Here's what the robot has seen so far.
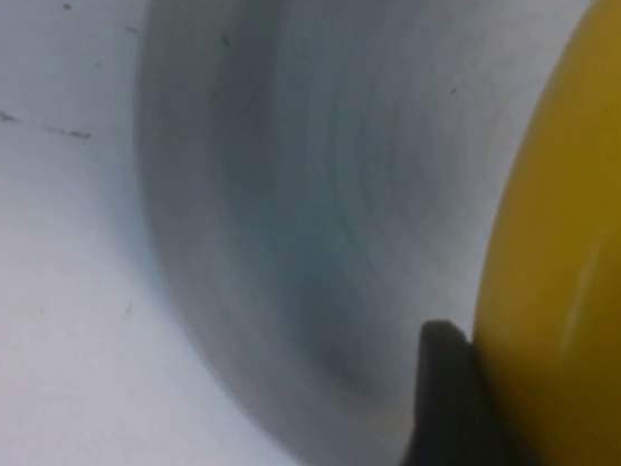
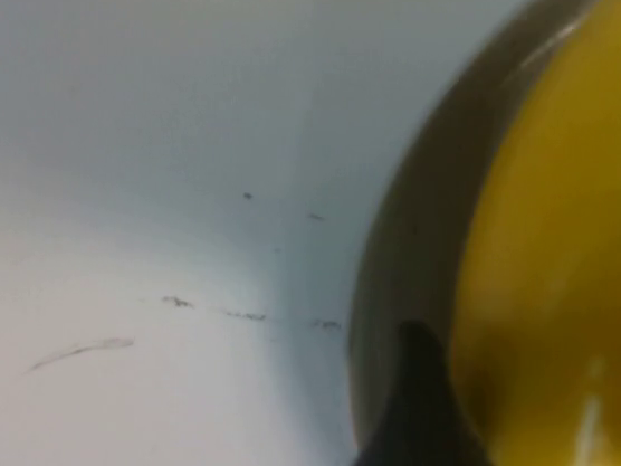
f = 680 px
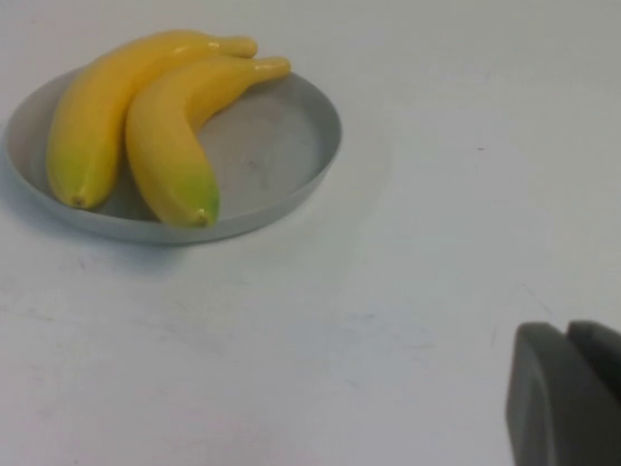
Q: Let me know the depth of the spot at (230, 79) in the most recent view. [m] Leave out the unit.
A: 0.432
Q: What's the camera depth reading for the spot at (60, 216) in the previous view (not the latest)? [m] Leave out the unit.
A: 0.157
